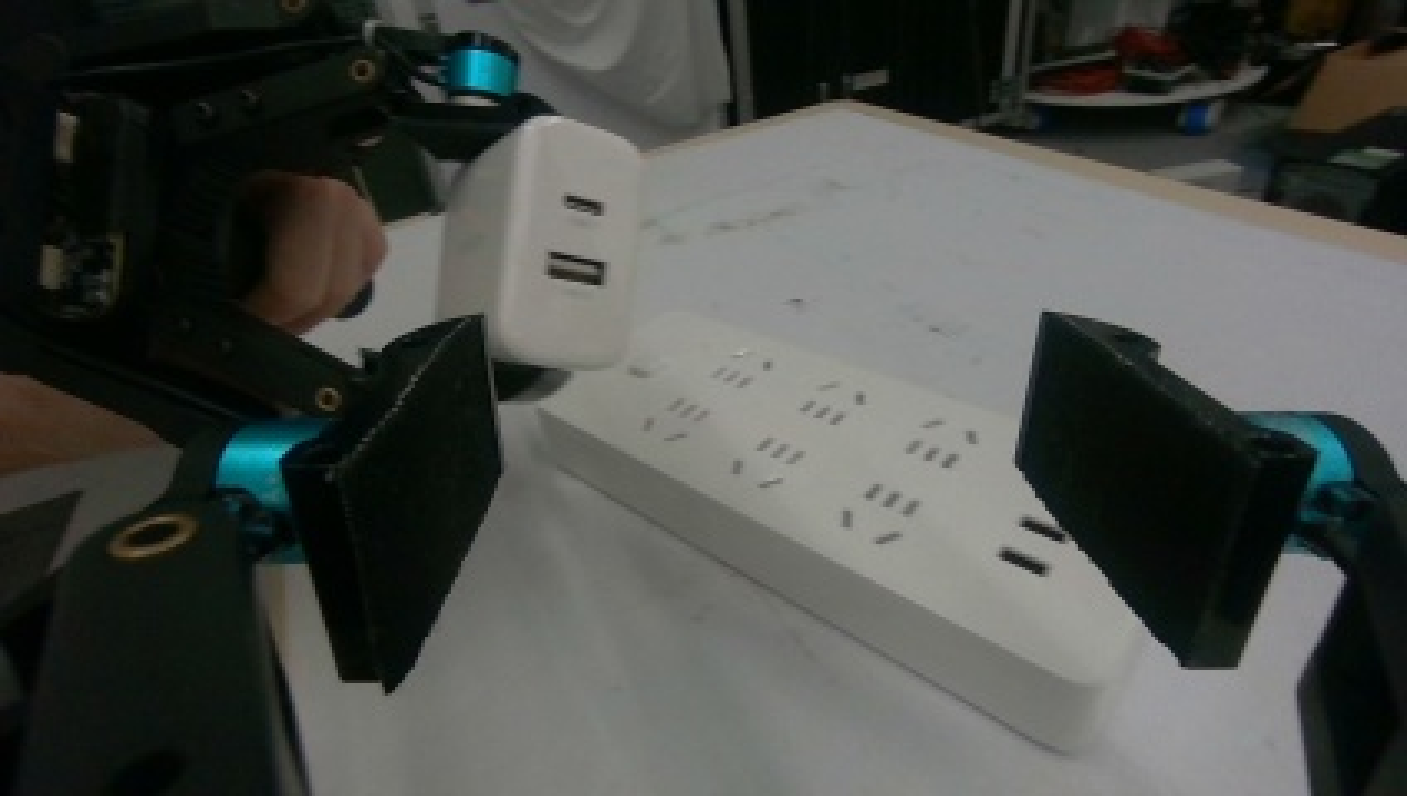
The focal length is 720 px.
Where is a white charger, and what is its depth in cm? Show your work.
Location: (545, 194)
Opposite edges: (528, 363), (553, 119)
Span in pixels = √((553 − 528)² + (363 − 119)²) = 245 px
Actual span ≈ 4.7 cm
Distance = focal length × actual span / span in pixels = 720 × 4.7 / 245 = 13.8 cm
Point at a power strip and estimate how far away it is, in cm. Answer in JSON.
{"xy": [817, 472], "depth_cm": 23.0}
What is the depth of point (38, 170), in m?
0.146
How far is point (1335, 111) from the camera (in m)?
1.852
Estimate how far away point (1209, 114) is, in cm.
243.7
